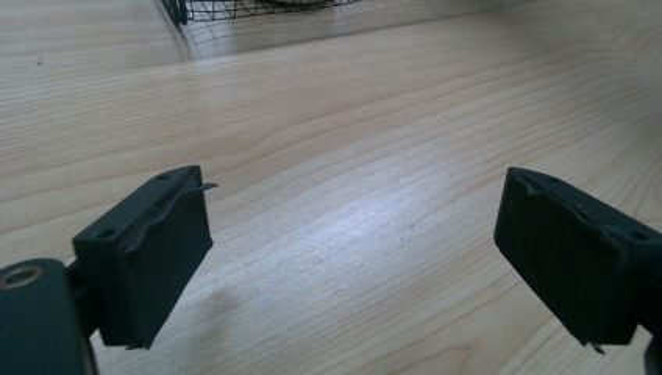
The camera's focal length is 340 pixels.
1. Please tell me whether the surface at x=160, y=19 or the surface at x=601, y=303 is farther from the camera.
surface at x=160, y=19
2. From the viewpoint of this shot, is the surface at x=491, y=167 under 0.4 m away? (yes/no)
Yes.
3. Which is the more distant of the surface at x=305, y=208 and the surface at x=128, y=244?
surface at x=305, y=208
